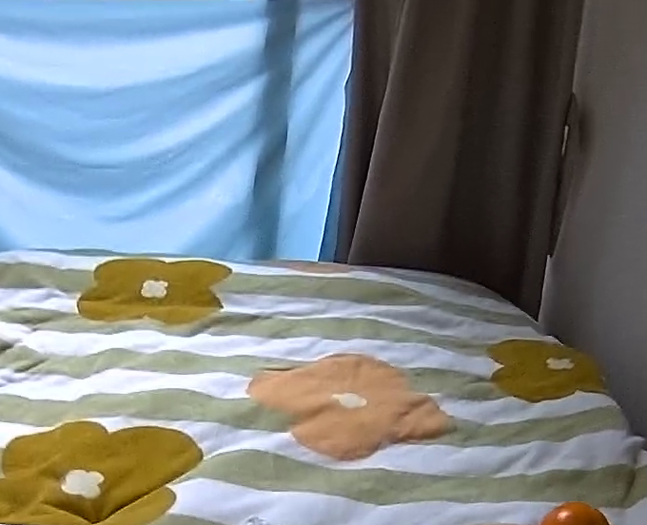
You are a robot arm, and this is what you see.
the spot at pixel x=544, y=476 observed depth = 91 centimeters
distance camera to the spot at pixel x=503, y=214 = 168 centimeters
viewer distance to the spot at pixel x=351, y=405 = 103 centimeters
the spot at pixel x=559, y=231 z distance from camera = 163 centimeters
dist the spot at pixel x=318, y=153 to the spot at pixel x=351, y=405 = 87 centimeters
